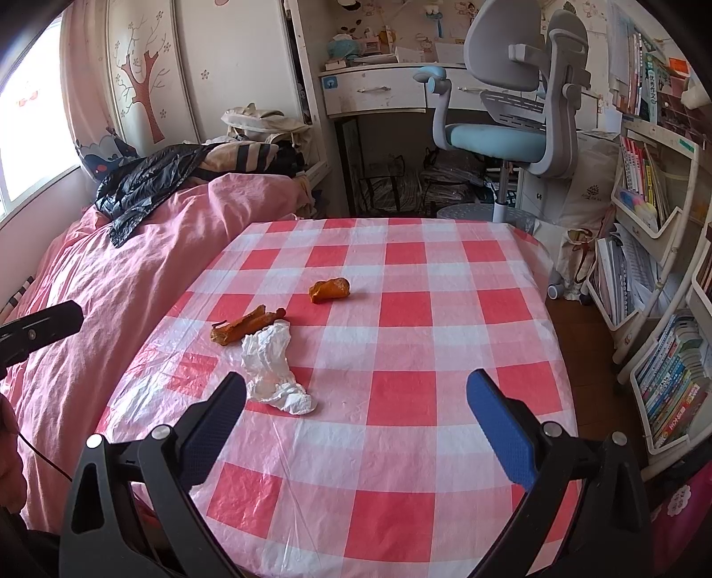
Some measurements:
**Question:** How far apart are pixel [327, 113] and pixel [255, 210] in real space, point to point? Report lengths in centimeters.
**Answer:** 70 cm

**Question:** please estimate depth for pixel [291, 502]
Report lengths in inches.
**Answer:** 6 in

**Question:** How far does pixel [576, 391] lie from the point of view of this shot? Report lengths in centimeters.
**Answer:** 56 cm

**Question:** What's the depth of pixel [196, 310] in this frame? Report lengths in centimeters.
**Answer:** 34 cm

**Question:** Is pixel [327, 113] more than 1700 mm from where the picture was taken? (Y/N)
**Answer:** N

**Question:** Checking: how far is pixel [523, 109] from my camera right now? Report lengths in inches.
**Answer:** 18 in

